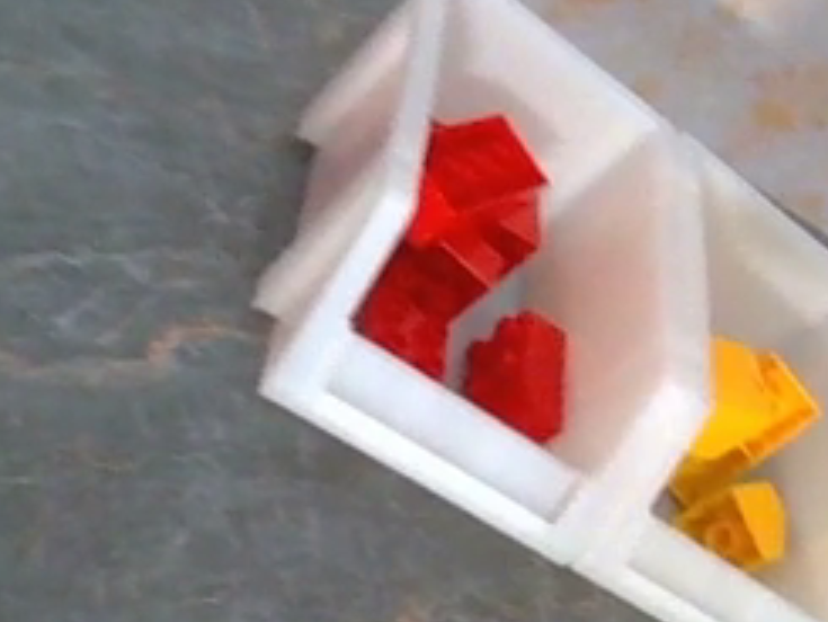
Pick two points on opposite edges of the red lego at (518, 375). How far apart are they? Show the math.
True size ≈ 3.3 cm
Endpoints: (468, 373), (562, 378)
Size in the image = √((562 - 468)² + (378 - 373)²) = 94 px
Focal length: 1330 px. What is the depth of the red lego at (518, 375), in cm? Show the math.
Distance from the camera = focal length × true size / size in the image = 1330 × 3.3 / 94 = 46.7 cm
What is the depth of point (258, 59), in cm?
49.7
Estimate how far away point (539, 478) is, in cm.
41.9
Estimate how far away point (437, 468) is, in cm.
40.6
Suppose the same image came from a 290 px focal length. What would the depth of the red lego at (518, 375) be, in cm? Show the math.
Distance from the camera = focal length × true size / size in the image = 290 × 3.3 / 94 = 10.2 cm
